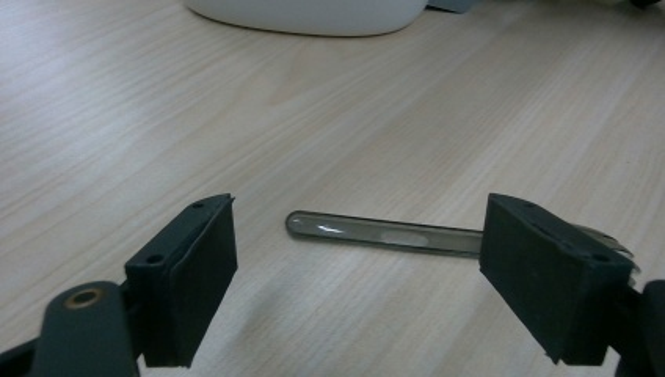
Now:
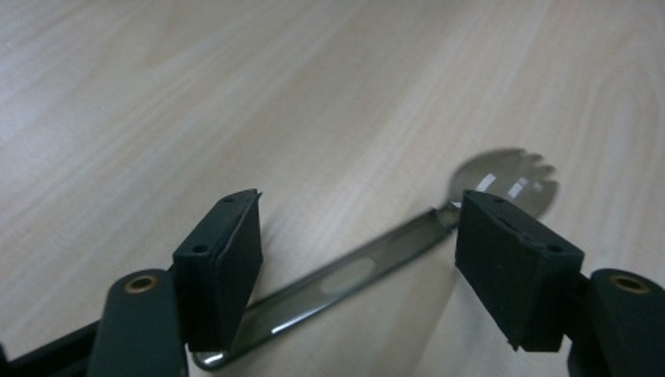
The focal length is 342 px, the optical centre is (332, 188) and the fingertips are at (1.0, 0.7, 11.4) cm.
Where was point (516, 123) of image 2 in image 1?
[584, 191]
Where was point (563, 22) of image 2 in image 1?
[641, 105]
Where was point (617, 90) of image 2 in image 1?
out of view
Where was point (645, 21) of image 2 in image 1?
out of view
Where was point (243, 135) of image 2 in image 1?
[340, 169]
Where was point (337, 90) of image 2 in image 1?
[421, 142]
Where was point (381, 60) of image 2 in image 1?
[462, 121]
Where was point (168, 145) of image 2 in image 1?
[280, 168]
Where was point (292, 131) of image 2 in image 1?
[380, 171]
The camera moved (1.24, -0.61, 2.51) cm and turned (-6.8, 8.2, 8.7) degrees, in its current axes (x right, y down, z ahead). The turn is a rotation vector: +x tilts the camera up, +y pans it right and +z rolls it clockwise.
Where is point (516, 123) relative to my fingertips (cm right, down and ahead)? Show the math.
In image 1: (584, 191)
Lens distortion: small
With the camera's turn undone = (584, 191) rotated by (6.8, -8.2, -8.7) degrees = (513, 120)
Disparity in x = 513 - 516 = -3 px, too small to triangulate
Depth by eye ~ 14.5 cm
Right of the camera = (x - centre x) * depth / focal length = (516 - 332) * 14.5 / 342 = 7.8 cm
Down from the camera = (y - centre y) * depth / focal length = (123 - 188) * 14.5 / 342 = -2.8 cm
From the fingertips = (right, down, depth) - fingertips = (7.8, -2.8, 14.5) - (1.0, 0.7, 11.4) = (6.8, -3.5, 3.1) cm
Between the fingers? no
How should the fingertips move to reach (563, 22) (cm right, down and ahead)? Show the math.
In image 1: (641, 105)
Lens distortion: small
With the camera's turn undone = (641, 105) rotated by (6.8, -8.2, -8.7) degrees = (555, 32)
Disparity in y = 32 - 22 = 10 px
Pixels from centre = 32 - 188 = -156 px
Depth = (focal length * move down - pixels from centre * move ahead) / disparity = (342 * (-0.61) - (-156) * 2.51) / 10 = (-208.62 - (-391.56)) / 10 = 182.94 / 10 = 18.3 cm
Right of the camera ~ 12.5 cm
Down from the camera ~ -9.0 cm
From the fingertips = (right, down, depth) - fingertips = (12.5, -9.0, 18.3) - (1.0, 0.7, 11.4) = (11.5, -9.7, 6.9) cm
Between the fingers? no
